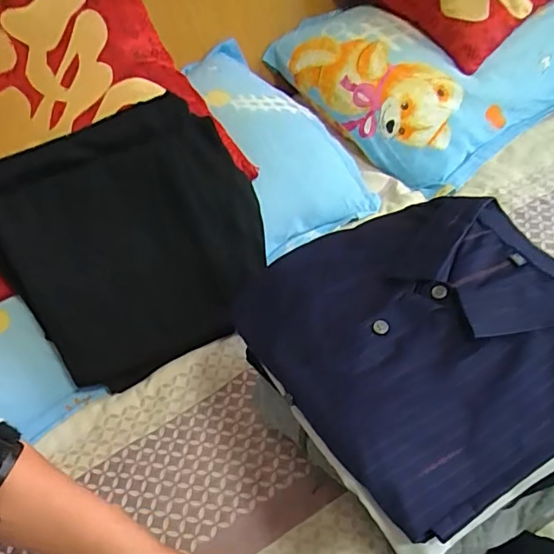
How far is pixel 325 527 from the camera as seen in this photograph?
0.501 metres

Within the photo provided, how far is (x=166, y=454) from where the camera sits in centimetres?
57.0

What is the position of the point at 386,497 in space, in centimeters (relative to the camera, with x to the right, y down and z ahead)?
(6.9, 13.8, 29.7)

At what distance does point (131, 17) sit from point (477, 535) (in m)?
0.831

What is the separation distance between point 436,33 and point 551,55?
0.700 feet

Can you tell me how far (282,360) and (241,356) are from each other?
25.0cm

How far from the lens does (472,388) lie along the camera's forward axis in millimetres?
354

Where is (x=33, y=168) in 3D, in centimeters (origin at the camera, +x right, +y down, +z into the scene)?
(-30.2, -12.8, 65.1)

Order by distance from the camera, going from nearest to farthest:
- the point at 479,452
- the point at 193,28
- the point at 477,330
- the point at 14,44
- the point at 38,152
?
the point at 479,452, the point at 477,330, the point at 38,152, the point at 14,44, the point at 193,28

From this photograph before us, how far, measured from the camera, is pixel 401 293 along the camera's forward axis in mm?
416

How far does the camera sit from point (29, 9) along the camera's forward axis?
0.773 m

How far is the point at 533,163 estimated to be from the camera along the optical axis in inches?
35.49

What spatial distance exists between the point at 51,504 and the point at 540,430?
33.4cm

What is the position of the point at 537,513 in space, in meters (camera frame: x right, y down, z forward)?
(0.231, 0.210, 0.420)

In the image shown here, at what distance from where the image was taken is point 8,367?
0.630 meters

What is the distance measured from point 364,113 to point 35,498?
2.579 ft

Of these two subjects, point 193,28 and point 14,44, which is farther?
point 193,28

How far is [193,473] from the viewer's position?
548mm

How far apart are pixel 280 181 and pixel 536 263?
44.4cm

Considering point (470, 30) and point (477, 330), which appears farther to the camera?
point (470, 30)

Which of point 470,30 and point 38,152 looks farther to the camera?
point 470,30

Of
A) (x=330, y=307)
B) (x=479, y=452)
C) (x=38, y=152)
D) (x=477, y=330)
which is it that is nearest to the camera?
(x=479, y=452)

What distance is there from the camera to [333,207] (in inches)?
32.22
